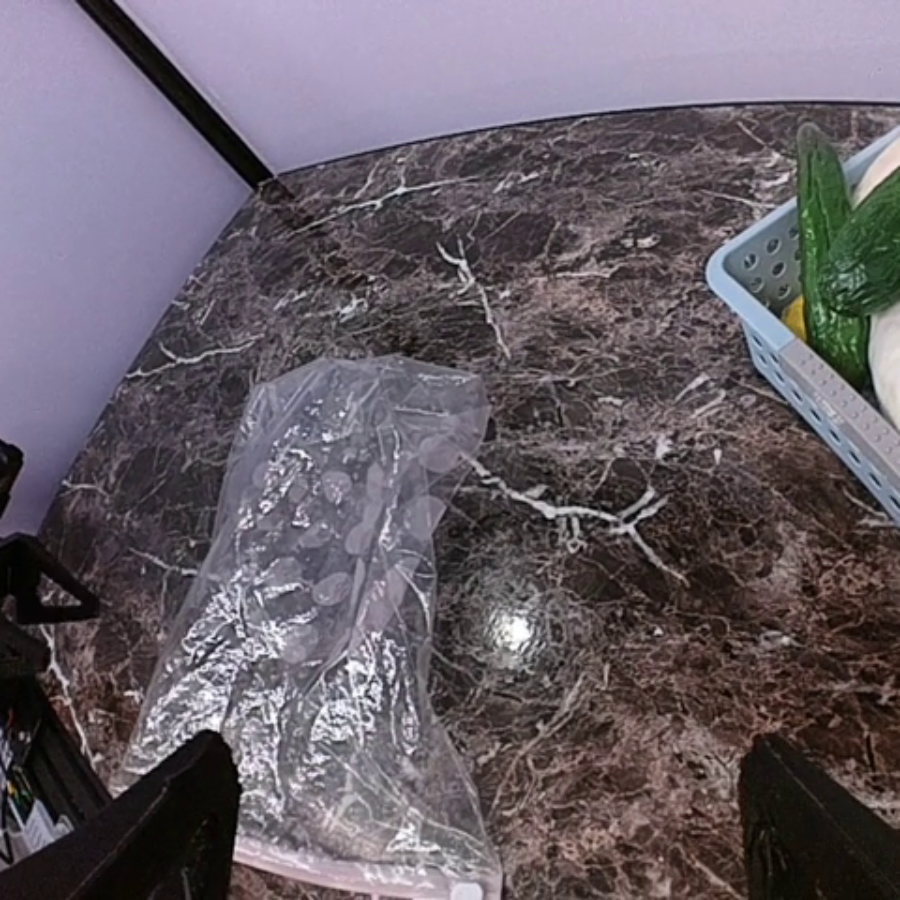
the basket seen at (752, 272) forward distance from tips along the tool axis	23.2cm
left/right shift for the basket	12.7cm to the right
vertical aim offset for the basket, gripper frame	4.2cm up
